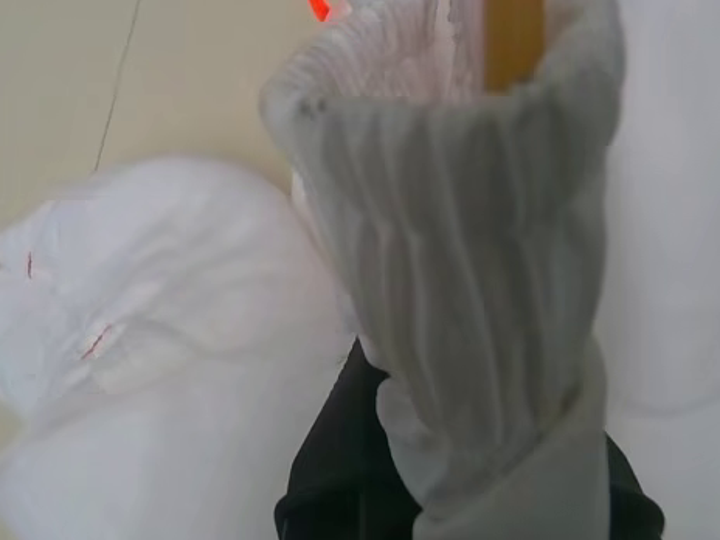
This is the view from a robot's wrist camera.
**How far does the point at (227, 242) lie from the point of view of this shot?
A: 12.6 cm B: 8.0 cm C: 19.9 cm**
C: 19.9 cm

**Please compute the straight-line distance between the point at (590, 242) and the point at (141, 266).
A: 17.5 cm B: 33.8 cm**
A: 17.5 cm

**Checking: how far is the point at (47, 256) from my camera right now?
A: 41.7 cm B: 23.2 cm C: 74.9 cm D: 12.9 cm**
B: 23.2 cm

